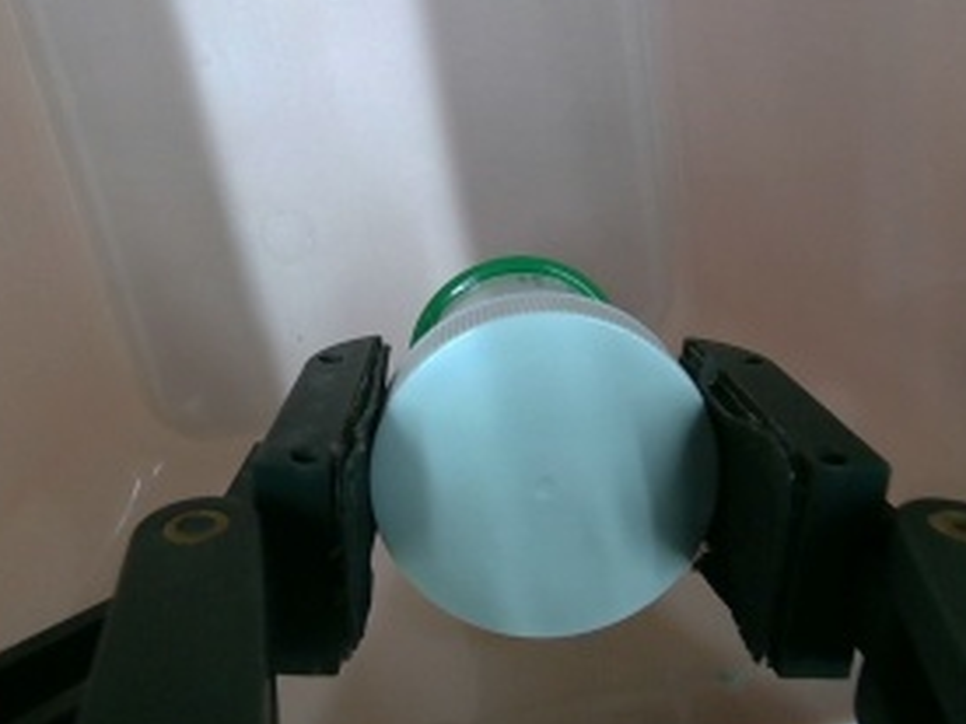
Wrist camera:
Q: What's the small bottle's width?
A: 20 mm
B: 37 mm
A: B
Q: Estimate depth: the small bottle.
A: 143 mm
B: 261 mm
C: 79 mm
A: C
